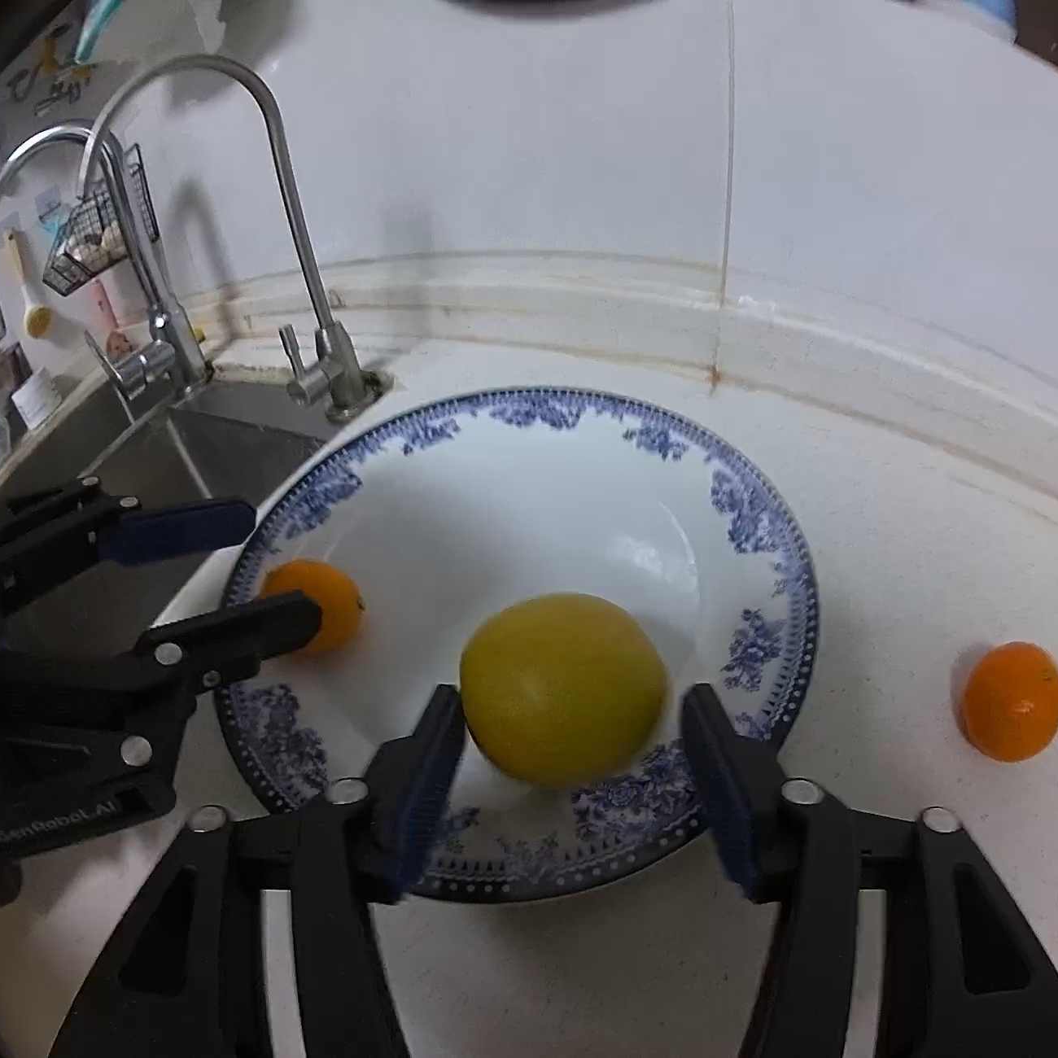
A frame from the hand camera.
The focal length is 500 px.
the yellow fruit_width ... 4.2 cm
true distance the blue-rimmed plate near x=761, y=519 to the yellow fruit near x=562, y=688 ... 12.1 cm
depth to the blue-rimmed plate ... 17.8 cm
